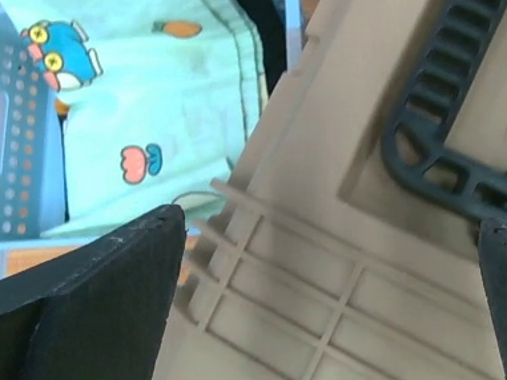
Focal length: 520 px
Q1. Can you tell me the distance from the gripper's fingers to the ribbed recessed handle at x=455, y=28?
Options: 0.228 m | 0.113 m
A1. 0.113 m

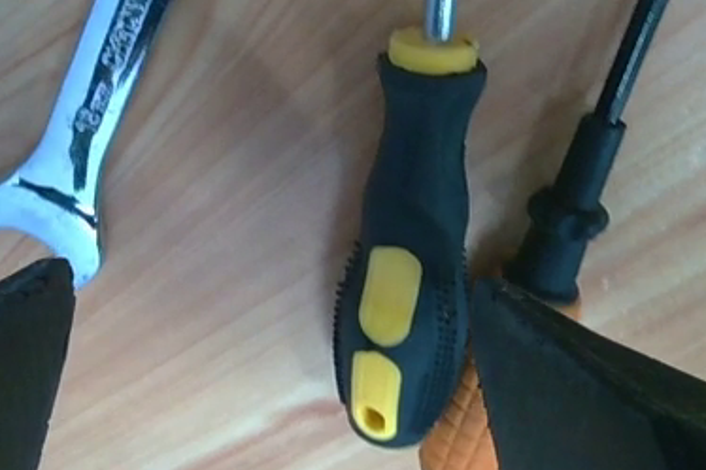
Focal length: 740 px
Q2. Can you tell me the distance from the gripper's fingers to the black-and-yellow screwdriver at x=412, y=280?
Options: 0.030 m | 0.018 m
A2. 0.030 m

